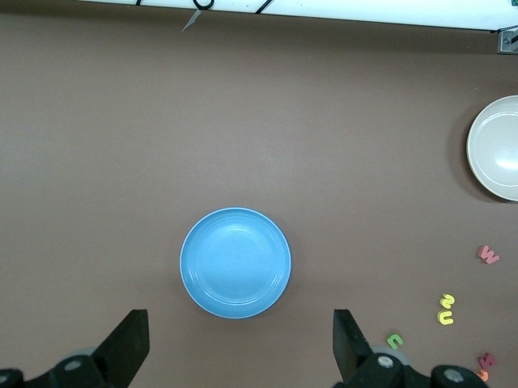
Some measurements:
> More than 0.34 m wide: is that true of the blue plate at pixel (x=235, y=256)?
No
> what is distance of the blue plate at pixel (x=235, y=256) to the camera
575 mm from the camera.
